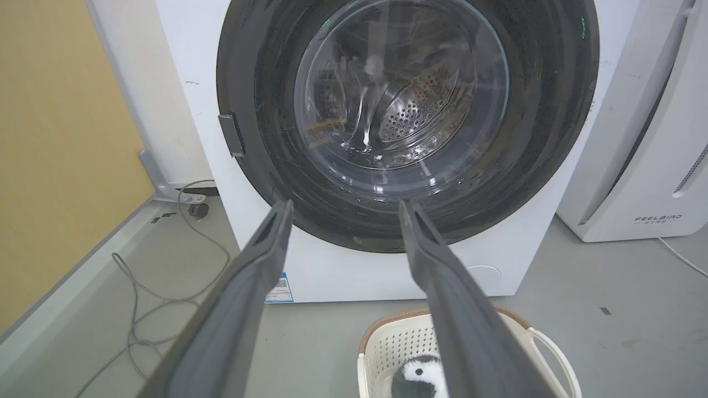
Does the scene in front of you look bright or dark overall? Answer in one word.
Bright

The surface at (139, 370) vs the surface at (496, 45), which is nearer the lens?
The surface at (496, 45).

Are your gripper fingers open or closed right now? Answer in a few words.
They are open.

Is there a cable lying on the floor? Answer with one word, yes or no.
Yes

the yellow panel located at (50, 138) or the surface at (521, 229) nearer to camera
The surface at (521, 229).

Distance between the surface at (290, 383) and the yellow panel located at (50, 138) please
85.4 cm.

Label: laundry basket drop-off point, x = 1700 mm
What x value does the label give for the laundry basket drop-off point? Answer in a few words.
1700 mm

